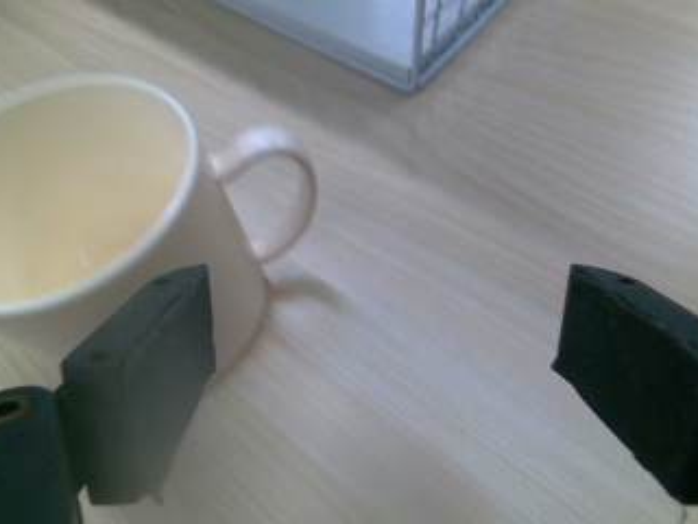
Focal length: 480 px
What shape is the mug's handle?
The handle is a curved loop, a bit like an ear.
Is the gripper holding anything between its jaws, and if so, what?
Nothing, the jaws are open
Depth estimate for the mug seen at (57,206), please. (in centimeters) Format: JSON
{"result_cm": 16.5}
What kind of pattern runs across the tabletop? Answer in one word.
Woodgrain
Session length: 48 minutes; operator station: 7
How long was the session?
48 minutes
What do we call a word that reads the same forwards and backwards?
A word that reads the same in both directions is called a palindrome.
